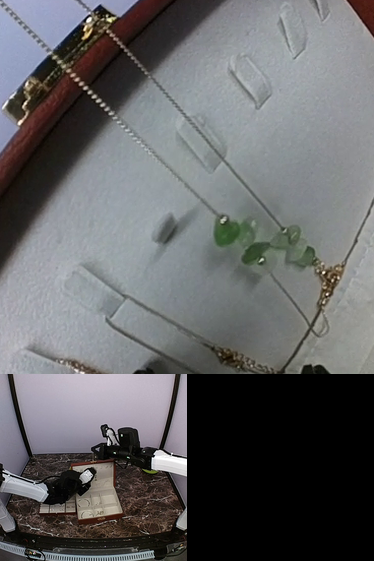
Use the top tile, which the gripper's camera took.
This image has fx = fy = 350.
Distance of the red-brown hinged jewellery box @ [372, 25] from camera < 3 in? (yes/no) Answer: No
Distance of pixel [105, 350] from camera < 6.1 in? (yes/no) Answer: Yes
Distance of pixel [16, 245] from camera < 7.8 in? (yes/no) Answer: Yes
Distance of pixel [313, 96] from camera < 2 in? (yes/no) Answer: No
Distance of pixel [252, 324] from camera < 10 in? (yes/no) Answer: Yes
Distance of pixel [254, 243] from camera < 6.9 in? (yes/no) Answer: Yes
